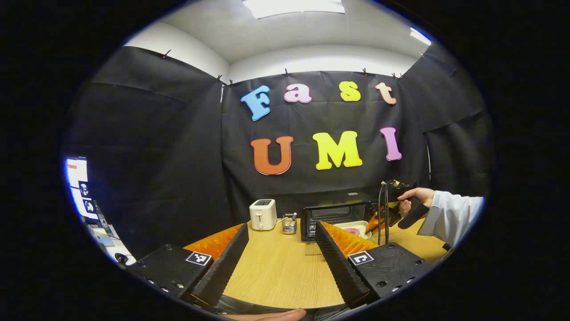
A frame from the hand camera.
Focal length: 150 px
Q1. Tell me whether the spot at pixel column 238, row 110 is closer to the camera than the white toaster seen at column 262, row 214.
[1] No
[2] Yes
A1. 1

Q2. delta depth the spot at pixel column 228, row 176 vs the spot at pixel column 189, row 202?
[1] 31.2 centimeters
[2] 10.9 centimeters
[3] 6.4 centimeters
[4] 18.4 centimeters
A2. 1

Q3. From where this photo was taken, how far away is the spot at pixel column 392, row 208?
[1] 29.2 centimeters
[2] 43.9 centimeters
[3] 66.1 centimeters
A3. 1

Q4. What's the spatial distance between the spot at pixel column 268, row 68 and the white toaster seen at column 262, row 214?
[1] 53.4 centimeters
[2] 30.5 centimeters
[3] 93.3 centimeters
[4] 163.0 centimeters
A4. 4

